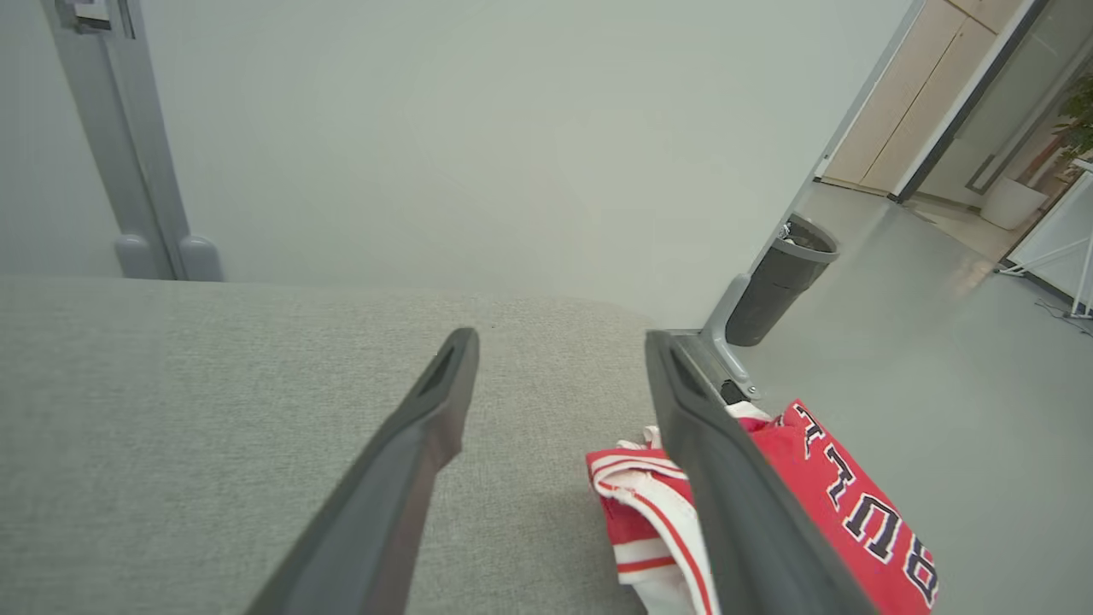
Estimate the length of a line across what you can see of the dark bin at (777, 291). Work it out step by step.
True size: about 35.8 cm
Edges: (742, 345), (820, 227)
Size in the image = sqrt((820 - 742)^2 + (345 - 227)^2) = 141 px
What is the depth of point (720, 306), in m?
0.926
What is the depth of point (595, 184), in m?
0.655
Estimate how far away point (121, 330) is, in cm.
25.4
